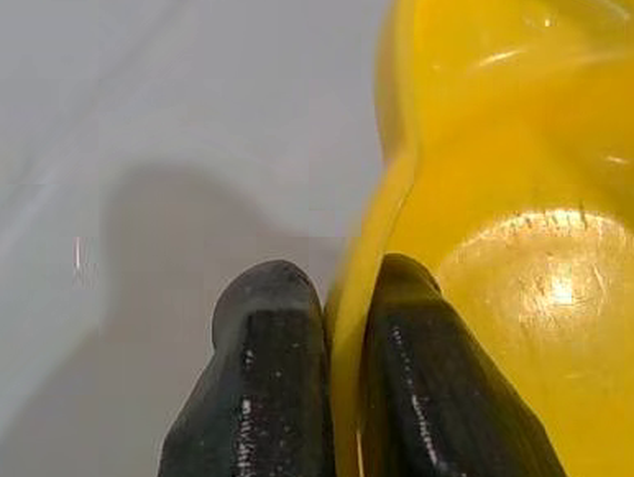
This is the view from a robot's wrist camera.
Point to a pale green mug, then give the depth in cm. I'd need a view that shows the pale green mug, and this one doesn't.
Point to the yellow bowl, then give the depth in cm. (x=572, y=282), 13.6 centimeters
